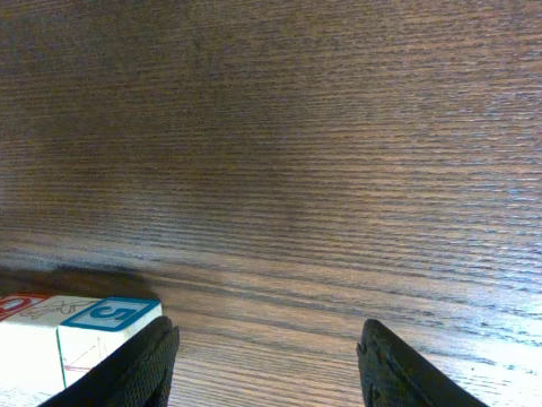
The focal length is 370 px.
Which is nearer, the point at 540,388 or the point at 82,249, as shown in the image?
the point at 540,388

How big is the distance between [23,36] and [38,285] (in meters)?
0.12

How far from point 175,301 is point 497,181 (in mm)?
133

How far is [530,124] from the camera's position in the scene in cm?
11.5

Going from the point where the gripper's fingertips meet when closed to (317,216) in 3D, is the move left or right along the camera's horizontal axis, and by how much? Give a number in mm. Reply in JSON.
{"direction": "right", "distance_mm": 19}

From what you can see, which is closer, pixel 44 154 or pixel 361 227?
pixel 361 227

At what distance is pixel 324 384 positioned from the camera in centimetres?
14.7

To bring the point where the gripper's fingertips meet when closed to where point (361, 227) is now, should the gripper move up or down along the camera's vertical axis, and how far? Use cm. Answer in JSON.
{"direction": "up", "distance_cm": 2.6}

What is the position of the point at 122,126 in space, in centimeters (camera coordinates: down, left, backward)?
(-3.4, 6.4, -15.7)

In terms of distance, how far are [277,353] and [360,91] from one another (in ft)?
0.35

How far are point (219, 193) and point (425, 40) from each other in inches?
3.59

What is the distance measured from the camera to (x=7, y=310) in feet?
0.54

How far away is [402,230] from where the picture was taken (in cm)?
13.0

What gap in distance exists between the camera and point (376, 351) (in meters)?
0.08

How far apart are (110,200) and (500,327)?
162 mm

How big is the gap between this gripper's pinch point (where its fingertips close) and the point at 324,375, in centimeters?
6.6

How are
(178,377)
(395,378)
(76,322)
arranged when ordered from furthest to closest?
(178,377) > (76,322) > (395,378)

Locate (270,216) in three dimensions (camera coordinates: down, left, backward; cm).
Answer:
(0.5, 0.0, -14.3)

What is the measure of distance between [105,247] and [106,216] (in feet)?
0.05

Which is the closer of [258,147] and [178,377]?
[258,147]

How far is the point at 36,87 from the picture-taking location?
168 mm

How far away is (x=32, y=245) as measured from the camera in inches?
7.18

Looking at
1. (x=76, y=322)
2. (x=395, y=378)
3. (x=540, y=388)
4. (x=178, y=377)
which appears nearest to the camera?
(x=395, y=378)

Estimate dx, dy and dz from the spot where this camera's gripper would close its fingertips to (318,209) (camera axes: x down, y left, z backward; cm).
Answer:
(-3.2, -2.0, -4.3)

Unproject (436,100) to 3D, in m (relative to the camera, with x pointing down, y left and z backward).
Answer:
(-0.034, -0.054, -0.121)

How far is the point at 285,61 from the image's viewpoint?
133mm

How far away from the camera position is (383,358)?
7.7 centimetres
